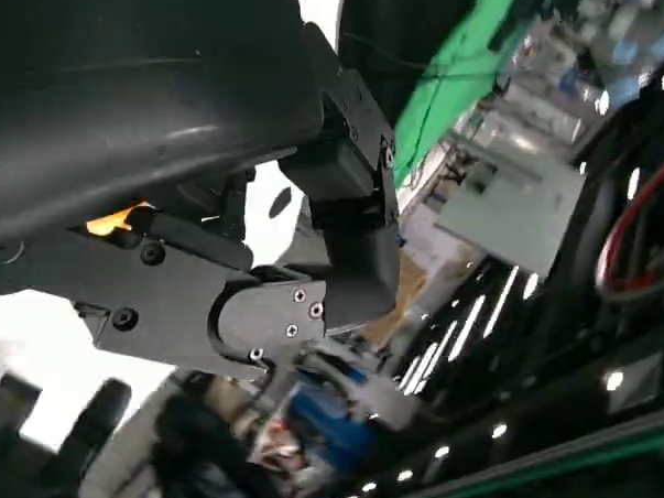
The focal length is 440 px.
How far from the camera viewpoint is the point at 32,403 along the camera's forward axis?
0.310m

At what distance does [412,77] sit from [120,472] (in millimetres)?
2222

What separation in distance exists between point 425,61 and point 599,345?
3282mm

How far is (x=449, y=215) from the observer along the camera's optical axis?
4.192ft

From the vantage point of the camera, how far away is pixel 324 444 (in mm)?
3908

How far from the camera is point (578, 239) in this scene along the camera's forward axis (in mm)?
4177

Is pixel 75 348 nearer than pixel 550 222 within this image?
Yes

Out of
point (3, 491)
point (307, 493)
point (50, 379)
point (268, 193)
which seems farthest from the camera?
point (307, 493)

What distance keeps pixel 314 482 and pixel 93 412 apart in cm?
400.2

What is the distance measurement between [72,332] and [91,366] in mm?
85

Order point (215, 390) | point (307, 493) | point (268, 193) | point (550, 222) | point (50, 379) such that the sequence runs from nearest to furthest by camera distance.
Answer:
1. point (50, 379)
2. point (268, 193)
3. point (550, 222)
4. point (215, 390)
5. point (307, 493)

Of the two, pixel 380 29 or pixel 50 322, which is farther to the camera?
pixel 380 29

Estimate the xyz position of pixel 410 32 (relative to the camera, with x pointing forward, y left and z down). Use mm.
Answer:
(689, -124, -346)

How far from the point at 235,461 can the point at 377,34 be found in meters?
1.785

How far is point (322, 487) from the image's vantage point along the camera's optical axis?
3.781 meters

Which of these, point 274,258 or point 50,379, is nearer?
point 50,379

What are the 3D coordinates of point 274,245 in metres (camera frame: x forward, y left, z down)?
(0.801, 0.105, -0.007)

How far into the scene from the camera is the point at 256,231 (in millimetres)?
676

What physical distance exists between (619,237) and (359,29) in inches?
151.90

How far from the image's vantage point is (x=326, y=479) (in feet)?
12.508

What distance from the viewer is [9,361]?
0.343 metres

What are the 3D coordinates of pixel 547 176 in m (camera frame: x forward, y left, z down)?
(1.391, -0.693, -0.233)

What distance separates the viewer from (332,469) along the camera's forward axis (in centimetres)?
384.2
